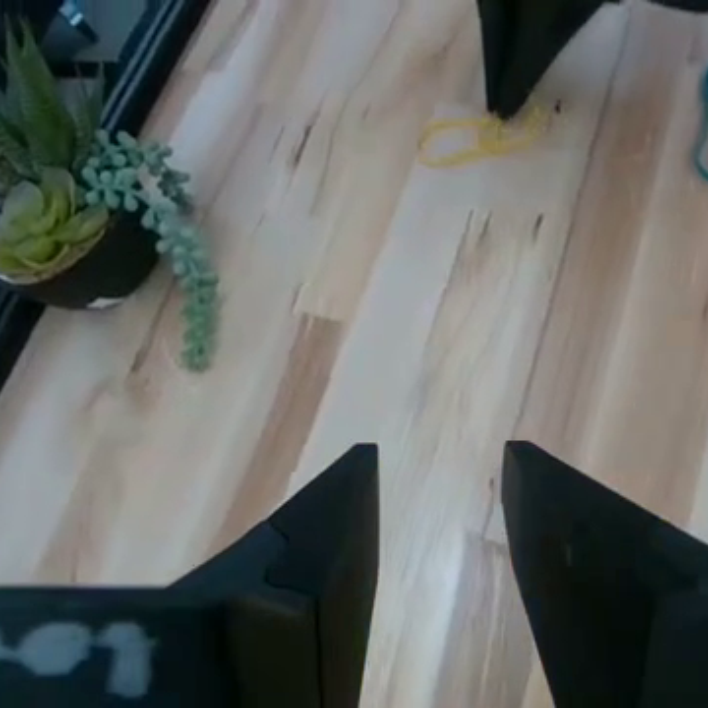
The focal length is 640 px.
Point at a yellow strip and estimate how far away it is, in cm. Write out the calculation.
Position in the image: (504, 138)
Endpoints: (420, 147), (545, 130)
Apparent span = sqrt((545 - 420)^2 + (147 - 130)^2) = 126 px
True span ≈ 7.0 cm
Distance from the camera = focal length * true span / apparent span = 640 * 7.0 / 126 = 35.6 cm
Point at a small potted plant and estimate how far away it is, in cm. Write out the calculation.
Position in the image: (97, 213)
Endpoints: (27, 295), (154, 145)
Apparent span = sqrt((154 - 27)^2 + (295 - 145)^2) = 197 px
True span ≈ 11.2 cm
Distance from the camera = focal length * true span / apparent span = 640 * 11.2 / 197 = 36.4 cm
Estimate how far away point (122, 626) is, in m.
0.035
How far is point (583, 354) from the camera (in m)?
0.288
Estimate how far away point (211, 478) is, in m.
0.330
